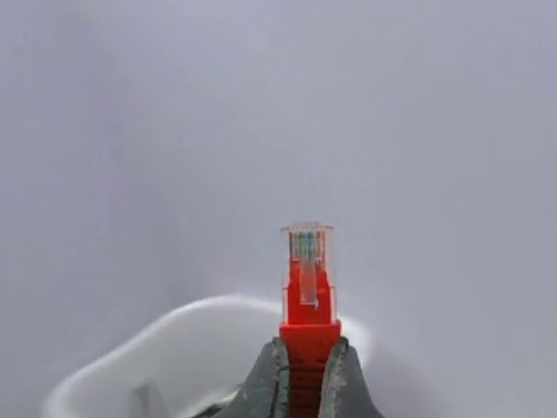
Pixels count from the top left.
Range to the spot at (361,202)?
about 0.709 m
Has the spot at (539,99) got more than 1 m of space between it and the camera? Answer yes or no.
no
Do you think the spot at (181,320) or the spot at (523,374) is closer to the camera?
the spot at (523,374)
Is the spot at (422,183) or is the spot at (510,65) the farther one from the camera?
the spot at (422,183)
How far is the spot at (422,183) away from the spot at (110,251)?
about 0.443 m
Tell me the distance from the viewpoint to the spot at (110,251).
about 0.895 m
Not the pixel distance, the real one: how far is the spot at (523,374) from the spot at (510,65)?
about 0.318 m
